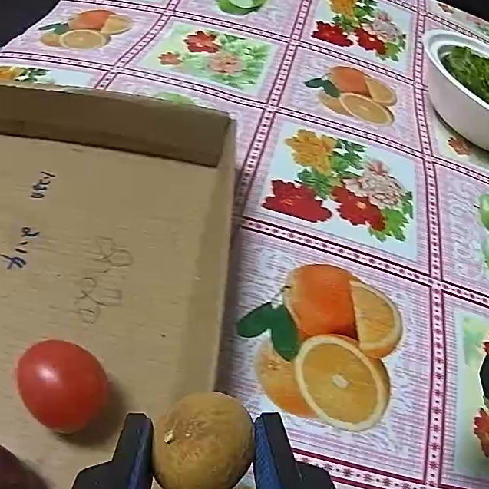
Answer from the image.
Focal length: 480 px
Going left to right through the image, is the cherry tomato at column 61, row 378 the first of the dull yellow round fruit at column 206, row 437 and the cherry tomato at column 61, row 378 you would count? yes
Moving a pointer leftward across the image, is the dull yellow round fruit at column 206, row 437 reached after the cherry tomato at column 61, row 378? no
